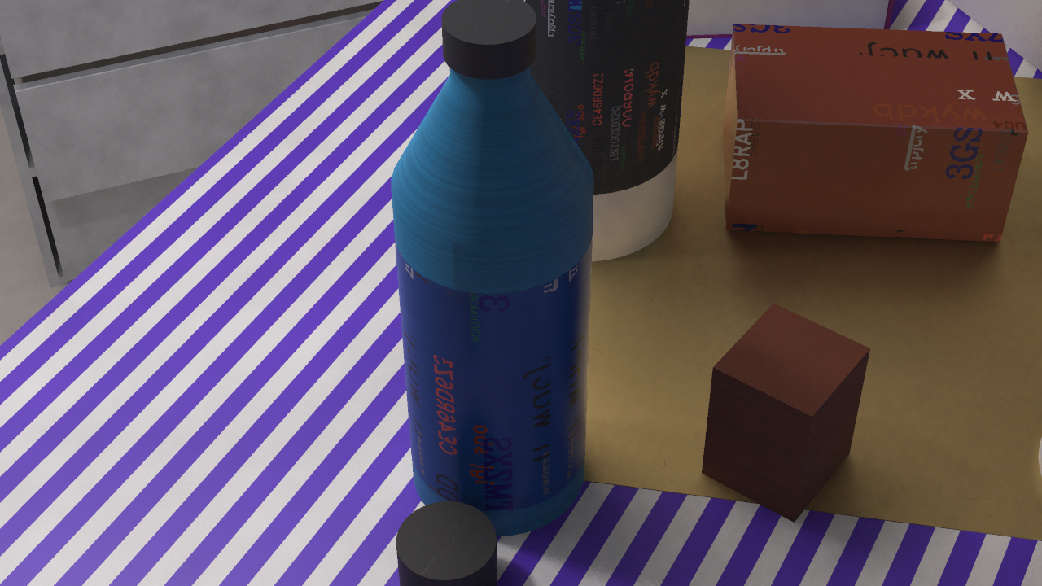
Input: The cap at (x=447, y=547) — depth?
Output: Roughly 0.584m.
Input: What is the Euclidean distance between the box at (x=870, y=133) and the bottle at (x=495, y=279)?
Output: Straight line: 0.255m.
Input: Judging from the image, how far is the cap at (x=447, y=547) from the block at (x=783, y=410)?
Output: Around 0.135m, point to point.
